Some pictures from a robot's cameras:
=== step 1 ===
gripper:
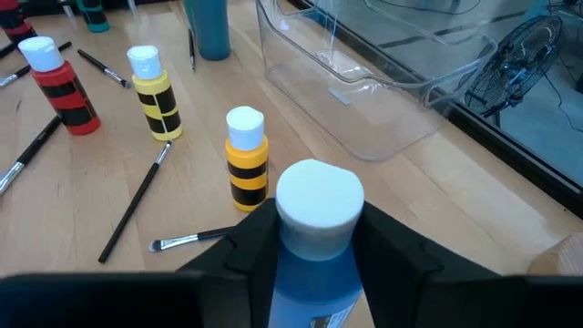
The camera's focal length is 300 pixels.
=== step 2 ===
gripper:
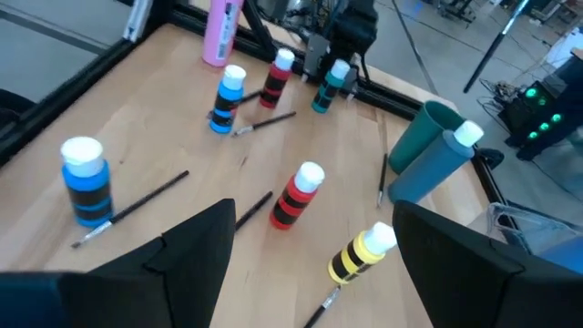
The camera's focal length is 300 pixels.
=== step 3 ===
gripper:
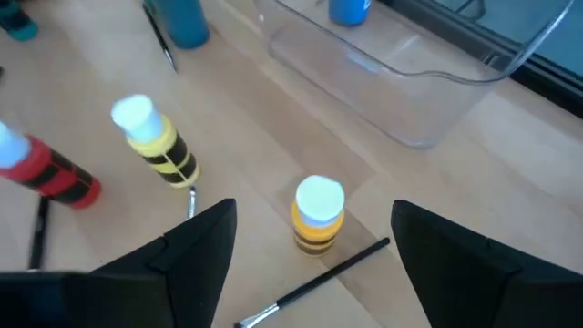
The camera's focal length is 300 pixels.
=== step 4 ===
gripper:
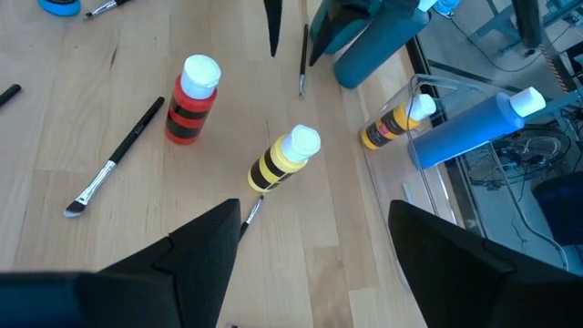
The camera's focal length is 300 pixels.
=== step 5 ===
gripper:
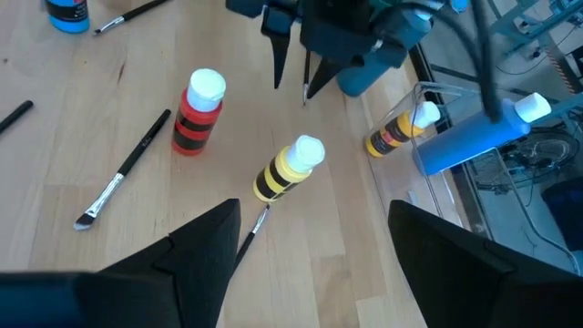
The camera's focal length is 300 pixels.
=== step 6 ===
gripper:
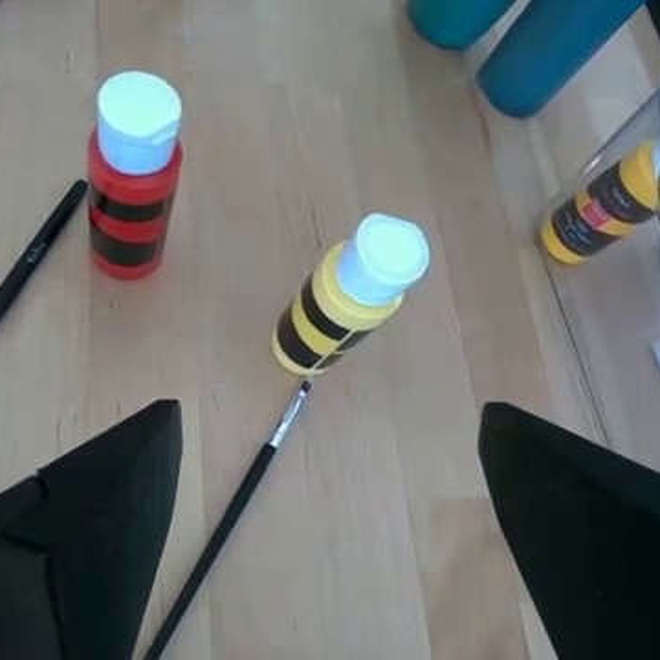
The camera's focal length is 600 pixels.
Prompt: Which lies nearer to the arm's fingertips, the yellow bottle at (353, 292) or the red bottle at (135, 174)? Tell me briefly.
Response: The yellow bottle is the nearer one.

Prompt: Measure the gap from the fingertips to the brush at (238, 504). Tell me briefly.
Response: I'd put it at 15.3 centimeters.

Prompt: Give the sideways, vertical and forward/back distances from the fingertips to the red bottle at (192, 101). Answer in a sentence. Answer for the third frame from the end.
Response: The fingertips need to go 8.8 centimeters left, 1.8 centimeters up and 13.9 centimeters forward.

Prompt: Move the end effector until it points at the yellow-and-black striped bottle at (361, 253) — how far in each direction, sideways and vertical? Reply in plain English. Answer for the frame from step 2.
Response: 6.2 centimeters right and 14.1 centimeters down in the end effector's frame.

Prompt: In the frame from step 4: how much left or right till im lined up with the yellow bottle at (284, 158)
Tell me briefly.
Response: Should be 1.6 centimeters left.

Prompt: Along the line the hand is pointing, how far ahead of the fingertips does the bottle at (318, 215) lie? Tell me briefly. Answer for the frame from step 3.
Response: Roughly 4.2 centimeters.

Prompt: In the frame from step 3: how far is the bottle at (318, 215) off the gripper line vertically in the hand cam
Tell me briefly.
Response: Estimate: 2.7 centimeters down.

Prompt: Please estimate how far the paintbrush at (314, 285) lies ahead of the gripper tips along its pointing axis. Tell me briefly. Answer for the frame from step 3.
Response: Looks like 8.5 centimeters.

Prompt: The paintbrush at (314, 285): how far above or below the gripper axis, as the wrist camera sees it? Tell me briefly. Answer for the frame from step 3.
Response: Should be 11.5 centimeters down.

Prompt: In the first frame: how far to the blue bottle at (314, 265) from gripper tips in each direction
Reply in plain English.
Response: 0.3 centimeters left, 0.9 centimeters down and 1.8 centimeters back from the fingertips.

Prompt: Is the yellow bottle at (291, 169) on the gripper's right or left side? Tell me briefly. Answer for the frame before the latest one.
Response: The answer is left.

